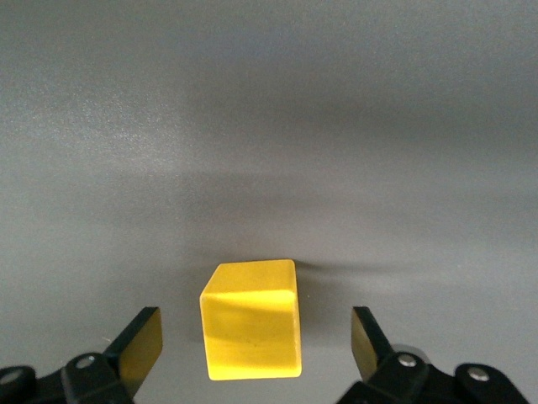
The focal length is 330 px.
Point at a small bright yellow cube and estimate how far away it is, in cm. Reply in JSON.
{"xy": [249, 303], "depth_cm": 15.8}
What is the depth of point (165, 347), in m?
0.220
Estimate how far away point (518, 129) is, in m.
0.188
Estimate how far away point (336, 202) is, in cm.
19.9
